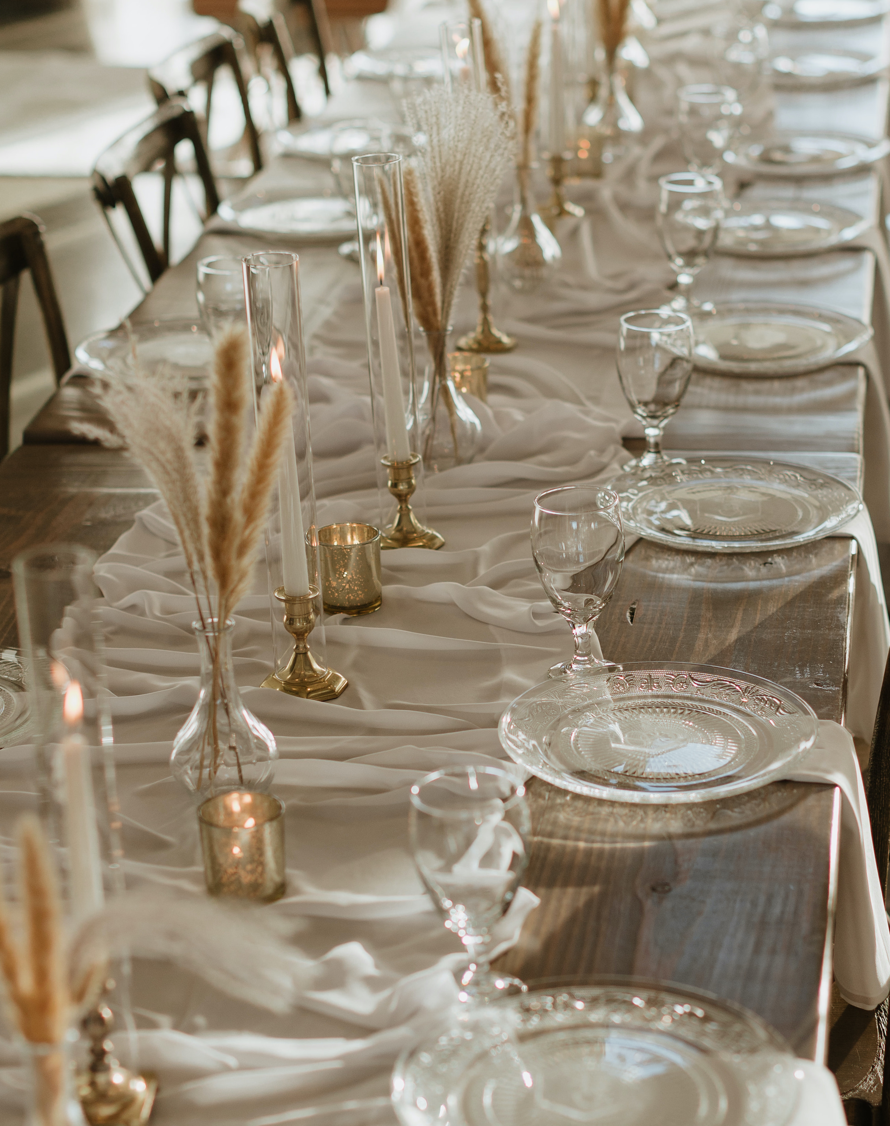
How far from the camera would you say the clear glass bud vase at x=222, y=726 is? A rough figure will do. Answer: 6 feet
If you measured the clear glass charger plate at x=658, y=732 with a tape, what would you get along its longest side? A rough figure will do. Answer: 1 foot
Give me the depth of the tall glass cylinder vase at x=297, y=454. A rough figure will do. Answer: 7 feet
